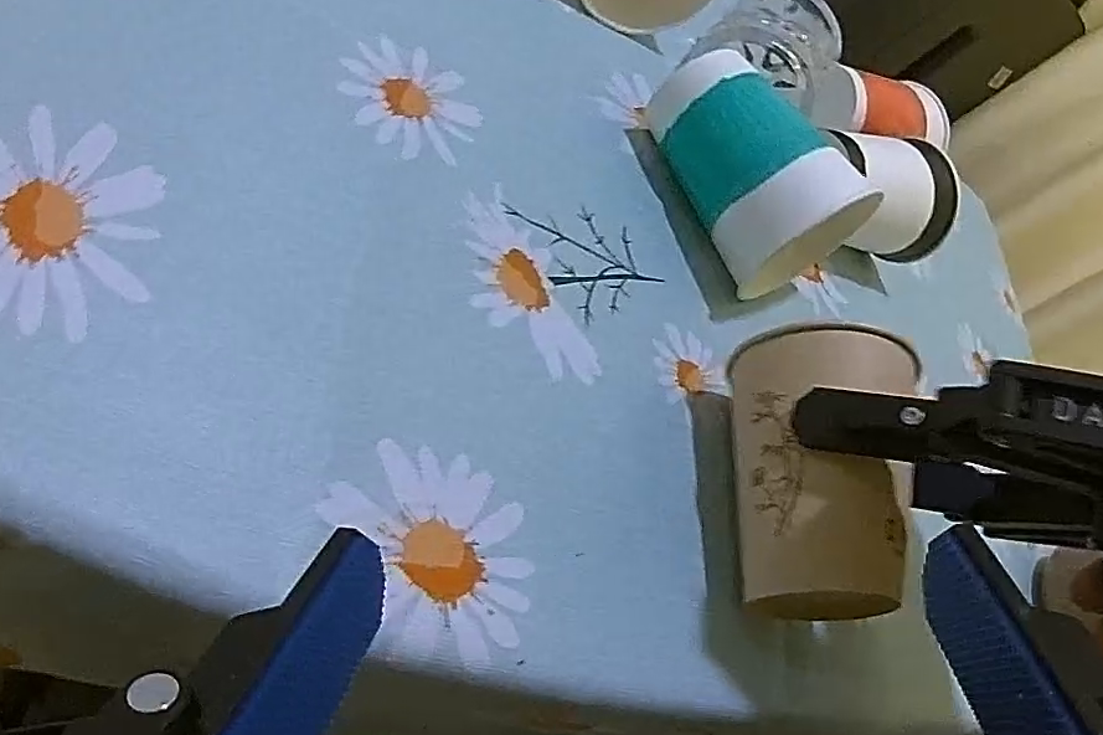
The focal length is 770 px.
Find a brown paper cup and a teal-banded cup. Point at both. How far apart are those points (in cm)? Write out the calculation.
Brown paper cup: at (824, 535), depth ≈ 22.0 cm
Teal-banded cup: at (776, 194), depth ≈ 29.0 cm
Difference across the image ≈ 11.4 cm
Depth difference = 29.0 − 22.0 = 7.0 cm
Straight-line distance = √(difference across the image² + depth difference²) = √(11.4² + 7.0²) = 13.4 cm
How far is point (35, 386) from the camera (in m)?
0.126
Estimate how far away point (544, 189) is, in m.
0.275
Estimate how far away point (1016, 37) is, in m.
1.190
